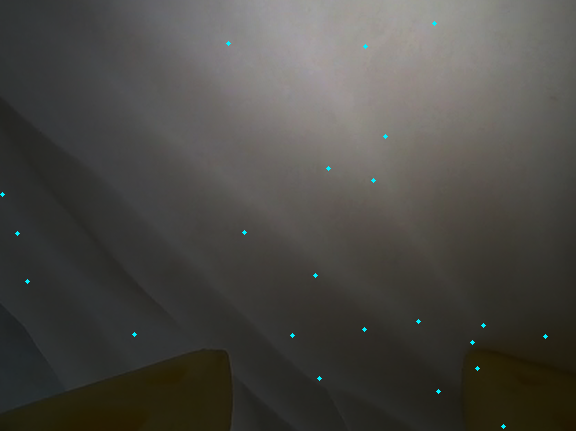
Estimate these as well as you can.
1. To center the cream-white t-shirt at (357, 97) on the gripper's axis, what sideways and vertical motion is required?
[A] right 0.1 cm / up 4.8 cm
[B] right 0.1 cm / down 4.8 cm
A
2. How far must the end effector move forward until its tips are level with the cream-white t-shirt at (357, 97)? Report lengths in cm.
0.8 cm
